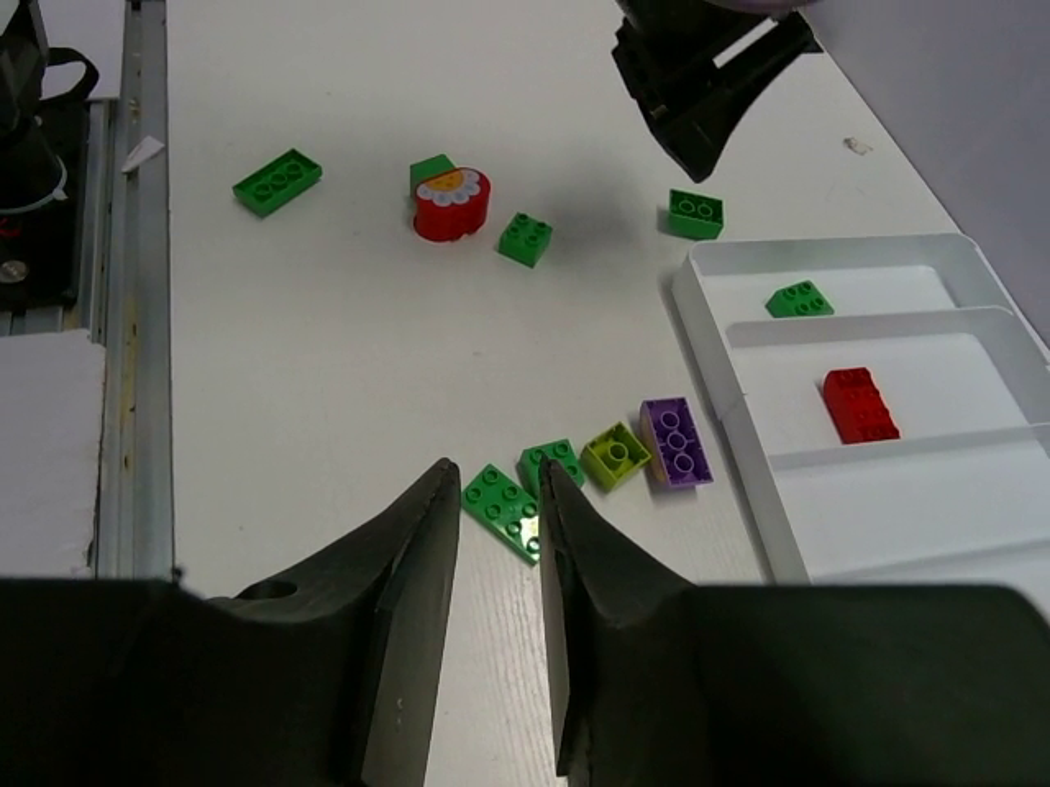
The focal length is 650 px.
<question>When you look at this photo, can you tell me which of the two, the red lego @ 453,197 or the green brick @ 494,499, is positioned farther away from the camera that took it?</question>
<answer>the red lego</answer>
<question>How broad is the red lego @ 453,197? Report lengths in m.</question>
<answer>Roughly 0.055 metres.</answer>
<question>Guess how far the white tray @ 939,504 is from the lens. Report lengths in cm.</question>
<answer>Roughly 45.6 centimetres from the viewpoint.</answer>
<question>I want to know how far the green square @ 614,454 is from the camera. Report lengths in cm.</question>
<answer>43.3 centimetres or so.</answer>
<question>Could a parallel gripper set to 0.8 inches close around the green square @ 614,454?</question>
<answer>no</answer>
